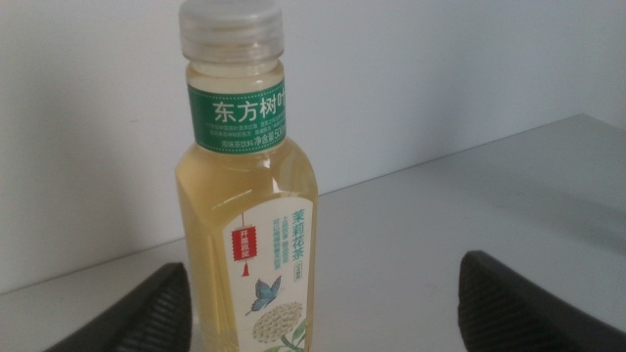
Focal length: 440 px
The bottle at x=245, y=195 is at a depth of 18.2 centimeters.
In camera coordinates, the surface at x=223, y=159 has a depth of 18.0 centimeters.
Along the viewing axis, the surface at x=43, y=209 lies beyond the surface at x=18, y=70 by 4.7 centimeters.
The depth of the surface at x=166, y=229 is 34.5 centimeters.
